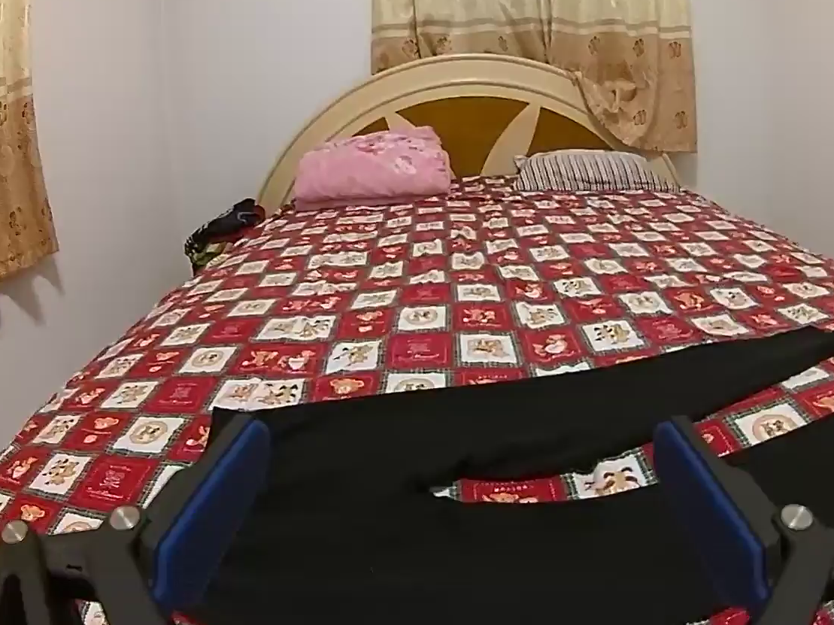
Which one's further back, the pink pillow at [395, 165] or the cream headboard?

The cream headboard

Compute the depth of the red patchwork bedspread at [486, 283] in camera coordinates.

Approximately 80 cm

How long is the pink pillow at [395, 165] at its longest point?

Approximately 53 cm

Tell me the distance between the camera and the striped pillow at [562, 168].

Approximately 156 cm

